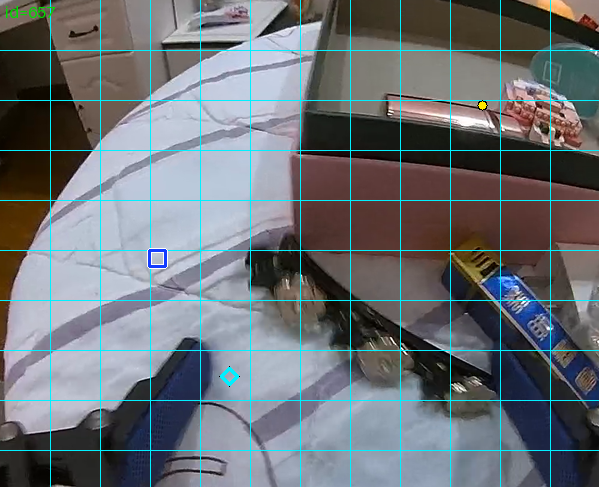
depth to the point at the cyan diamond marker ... 0.11 m
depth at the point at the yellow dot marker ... 0.20 m
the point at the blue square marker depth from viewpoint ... 0.13 m
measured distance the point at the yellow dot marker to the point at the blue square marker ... 0.21 m
